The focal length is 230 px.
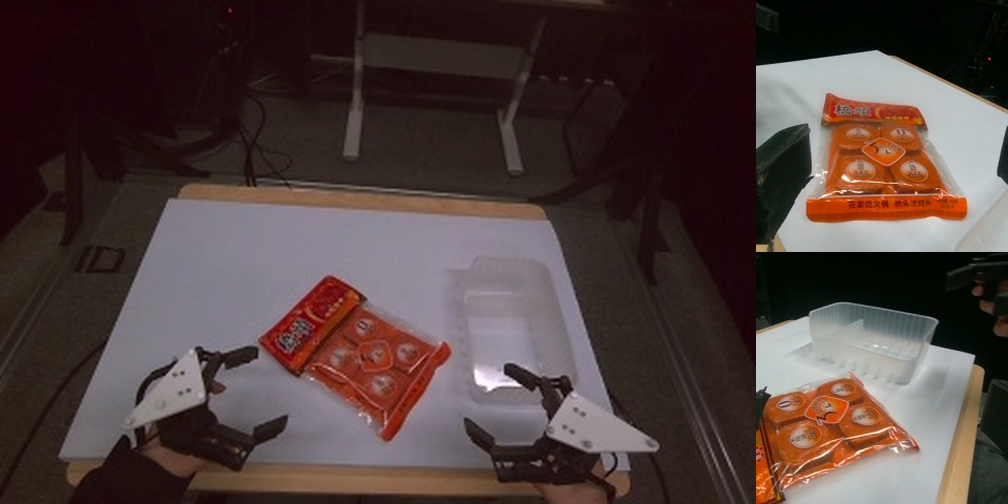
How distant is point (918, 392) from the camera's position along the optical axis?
40.6 cm

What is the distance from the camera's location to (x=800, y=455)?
23.2 centimetres

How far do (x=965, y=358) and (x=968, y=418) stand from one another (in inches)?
7.80

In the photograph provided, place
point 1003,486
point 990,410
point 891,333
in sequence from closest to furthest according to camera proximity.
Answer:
point 990,410 < point 1003,486 < point 891,333

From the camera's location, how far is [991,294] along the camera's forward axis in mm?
348

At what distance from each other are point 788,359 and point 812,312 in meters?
0.108

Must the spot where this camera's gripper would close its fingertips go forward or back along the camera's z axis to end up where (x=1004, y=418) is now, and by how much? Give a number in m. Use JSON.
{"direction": "back", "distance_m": 0.028}

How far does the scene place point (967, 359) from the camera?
543 mm

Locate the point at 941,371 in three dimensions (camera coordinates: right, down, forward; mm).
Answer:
(116, -14, 481)

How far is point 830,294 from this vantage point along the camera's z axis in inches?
55.86

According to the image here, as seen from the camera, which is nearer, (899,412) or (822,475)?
(822,475)

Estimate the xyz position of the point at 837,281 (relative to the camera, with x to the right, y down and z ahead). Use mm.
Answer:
(-275, -589, 1369)

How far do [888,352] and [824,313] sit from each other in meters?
0.166

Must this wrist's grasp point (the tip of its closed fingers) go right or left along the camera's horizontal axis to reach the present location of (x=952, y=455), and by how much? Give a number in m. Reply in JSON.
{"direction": "right", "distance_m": 0.100}

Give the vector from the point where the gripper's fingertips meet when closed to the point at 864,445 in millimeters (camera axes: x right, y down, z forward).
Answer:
(-13, 71, 149)

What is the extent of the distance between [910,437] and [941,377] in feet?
0.665

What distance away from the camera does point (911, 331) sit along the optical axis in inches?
19.59

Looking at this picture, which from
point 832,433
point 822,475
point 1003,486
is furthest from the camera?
point 1003,486

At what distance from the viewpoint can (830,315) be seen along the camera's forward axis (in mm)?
497

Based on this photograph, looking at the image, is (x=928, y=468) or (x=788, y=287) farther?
(x=788, y=287)

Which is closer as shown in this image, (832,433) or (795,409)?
(832,433)

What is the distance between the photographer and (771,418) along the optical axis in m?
0.271

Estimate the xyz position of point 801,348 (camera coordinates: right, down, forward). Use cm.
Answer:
(-18.6, -6.9, 50.6)

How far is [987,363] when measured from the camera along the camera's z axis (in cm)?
118.5

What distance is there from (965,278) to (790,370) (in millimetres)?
325

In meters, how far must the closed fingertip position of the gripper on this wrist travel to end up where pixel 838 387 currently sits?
0.238

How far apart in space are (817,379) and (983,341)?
96.2 centimetres
